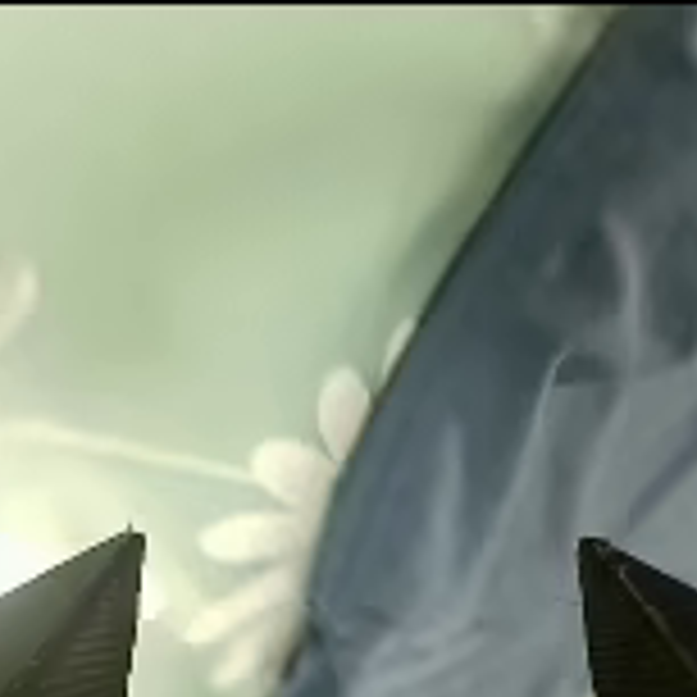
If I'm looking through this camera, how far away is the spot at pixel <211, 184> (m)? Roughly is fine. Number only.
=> 0.19
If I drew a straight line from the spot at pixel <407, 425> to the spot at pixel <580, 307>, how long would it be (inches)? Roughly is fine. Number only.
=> 2
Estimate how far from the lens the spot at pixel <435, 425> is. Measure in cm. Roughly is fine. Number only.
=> 27
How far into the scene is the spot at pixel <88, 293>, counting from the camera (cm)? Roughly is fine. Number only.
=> 19
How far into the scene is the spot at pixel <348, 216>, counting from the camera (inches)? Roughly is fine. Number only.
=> 8
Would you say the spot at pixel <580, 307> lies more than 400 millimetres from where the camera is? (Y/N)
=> N
